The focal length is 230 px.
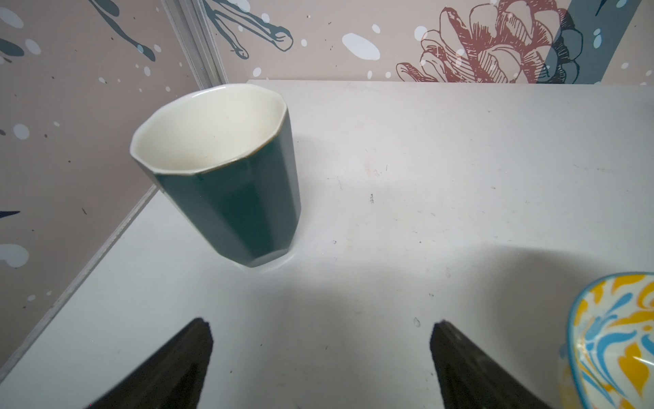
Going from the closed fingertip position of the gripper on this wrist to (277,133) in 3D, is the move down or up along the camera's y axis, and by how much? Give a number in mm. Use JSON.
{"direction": "up", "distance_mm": 82}

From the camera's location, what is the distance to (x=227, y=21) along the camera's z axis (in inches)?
14.97

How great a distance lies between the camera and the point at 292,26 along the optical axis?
1.231 feet

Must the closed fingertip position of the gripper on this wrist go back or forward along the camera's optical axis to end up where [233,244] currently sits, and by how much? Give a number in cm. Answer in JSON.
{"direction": "forward", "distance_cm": 4.6}

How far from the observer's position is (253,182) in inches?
4.56

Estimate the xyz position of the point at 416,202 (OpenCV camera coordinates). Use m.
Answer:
(0.091, 0.002, 0.223)

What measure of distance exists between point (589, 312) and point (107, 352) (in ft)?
0.955

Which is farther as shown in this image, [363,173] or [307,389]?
[363,173]

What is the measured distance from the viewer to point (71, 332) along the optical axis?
172 mm

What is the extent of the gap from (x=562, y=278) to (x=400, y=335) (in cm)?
13.0

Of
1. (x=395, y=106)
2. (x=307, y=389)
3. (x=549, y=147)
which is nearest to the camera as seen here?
(x=307, y=389)

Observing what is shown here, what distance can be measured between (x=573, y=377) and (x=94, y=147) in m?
0.422

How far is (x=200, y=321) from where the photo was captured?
0.090 metres

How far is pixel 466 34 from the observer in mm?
344

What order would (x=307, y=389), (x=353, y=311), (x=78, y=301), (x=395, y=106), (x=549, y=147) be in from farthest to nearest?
(x=395, y=106)
(x=549, y=147)
(x=78, y=301)
(x=353, y=311)
(x=307, y=389)

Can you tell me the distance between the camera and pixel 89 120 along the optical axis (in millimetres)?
255

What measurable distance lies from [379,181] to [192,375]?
0.209 metres

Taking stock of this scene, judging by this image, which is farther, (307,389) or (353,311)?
(353,311)

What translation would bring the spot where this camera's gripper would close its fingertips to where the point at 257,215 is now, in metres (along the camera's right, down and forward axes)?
(-0.038, -0.042, 0.035)

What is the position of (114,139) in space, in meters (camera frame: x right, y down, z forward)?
(-0.256, -0.070, 0.282)

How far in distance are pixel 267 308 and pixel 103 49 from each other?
33.4cm

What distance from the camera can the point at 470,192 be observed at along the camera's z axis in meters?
0.227

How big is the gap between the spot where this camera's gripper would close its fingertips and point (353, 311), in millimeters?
79

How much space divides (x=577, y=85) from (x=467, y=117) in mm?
207

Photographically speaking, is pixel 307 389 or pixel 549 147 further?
pixel 549 147

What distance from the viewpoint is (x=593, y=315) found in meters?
0.110

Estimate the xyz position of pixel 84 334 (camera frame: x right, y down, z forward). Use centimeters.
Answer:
(-17.8, 9.4, 17.0)
